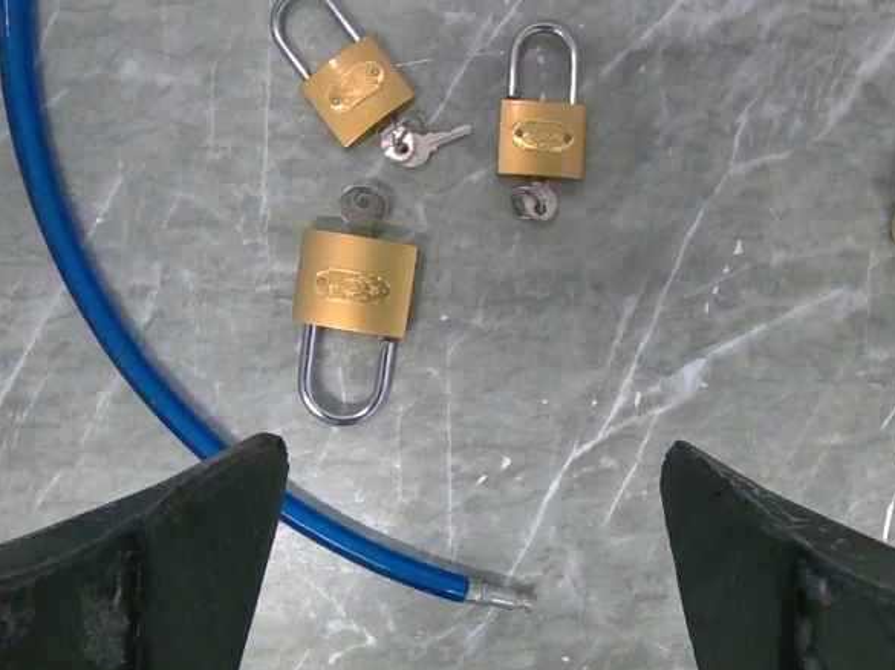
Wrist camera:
<question>I need to know whether the largest brass padlock at 354,268 is less than 70 millimeters from the hand's fingertips.</question>
<answer>No</answer>
<question>I need to know whether the shackle at 516,52 is less than 400 millimeters from the hand's fingertips.</question>
<answer>Yes</answer>
